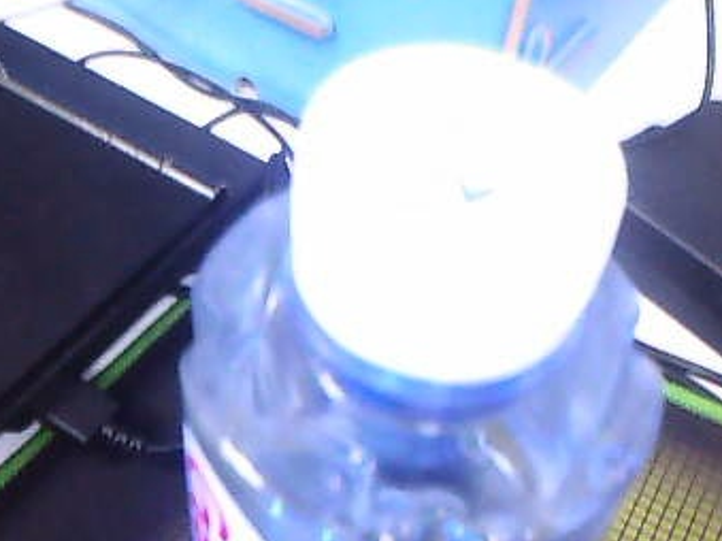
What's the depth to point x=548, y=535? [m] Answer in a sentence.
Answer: From the viewpoint of this photo, point x=548, y=535 is 0.101 m away.
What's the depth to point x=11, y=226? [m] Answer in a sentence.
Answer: From the viewpoint of this photo, point x=11, y=226 is 0.288 m away.
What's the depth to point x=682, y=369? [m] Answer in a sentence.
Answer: From the viewpoint of this photo, point x=682, y=369 is 0.303 m away.
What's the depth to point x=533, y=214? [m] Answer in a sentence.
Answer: From the viewpoint of this photo, point x=533, y=214 is 0.087 m away.
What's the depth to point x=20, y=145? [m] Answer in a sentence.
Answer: From the viewpoint of this photo, point x=20, y=145 is 0.310 m away.
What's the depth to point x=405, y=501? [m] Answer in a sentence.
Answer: From the viewpoint of this photo, point x=405, y=501 is 0.099 m away.
